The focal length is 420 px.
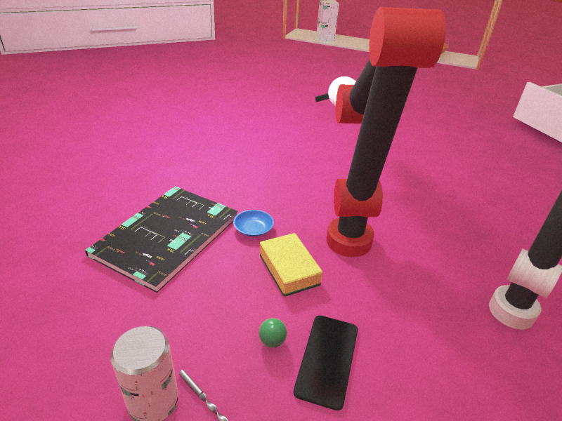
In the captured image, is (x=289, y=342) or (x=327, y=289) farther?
(x=327, y=289)

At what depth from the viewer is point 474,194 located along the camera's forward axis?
39.33 inches

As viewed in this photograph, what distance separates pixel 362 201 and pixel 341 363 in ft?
0.90

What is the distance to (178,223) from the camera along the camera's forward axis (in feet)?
2.75

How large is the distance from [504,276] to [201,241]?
568 mm

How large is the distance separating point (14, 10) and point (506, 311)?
1.82 metres

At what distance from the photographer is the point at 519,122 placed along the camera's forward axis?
4.396ft

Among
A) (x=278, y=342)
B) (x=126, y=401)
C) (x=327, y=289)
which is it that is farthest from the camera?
(x=327, y=289)

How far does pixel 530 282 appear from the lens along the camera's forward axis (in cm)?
63.9

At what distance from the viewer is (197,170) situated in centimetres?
102.6

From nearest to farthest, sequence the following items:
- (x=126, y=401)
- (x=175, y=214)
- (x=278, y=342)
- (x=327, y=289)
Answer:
(x=126, y=401) → (x=278, y=342) → (x=327, y=289) → (x=175, y=214)

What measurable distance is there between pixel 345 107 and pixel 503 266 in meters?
0.43

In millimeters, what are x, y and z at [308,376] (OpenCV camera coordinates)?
(39, 234, 596)

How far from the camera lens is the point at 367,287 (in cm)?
74.8

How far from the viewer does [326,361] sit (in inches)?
24.26

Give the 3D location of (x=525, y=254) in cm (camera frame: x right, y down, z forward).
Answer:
(37.7, 6.8, 65.1)

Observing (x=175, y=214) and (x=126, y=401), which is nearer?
(x=126, y=401)

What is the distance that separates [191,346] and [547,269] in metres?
0.54

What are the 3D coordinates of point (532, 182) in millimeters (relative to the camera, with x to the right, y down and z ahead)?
(628, -69, 1054)

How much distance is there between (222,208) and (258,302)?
0.25 meters

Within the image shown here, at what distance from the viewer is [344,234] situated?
800mm

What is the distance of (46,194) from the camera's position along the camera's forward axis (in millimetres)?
920

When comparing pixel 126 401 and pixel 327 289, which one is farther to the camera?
pixel 327 289
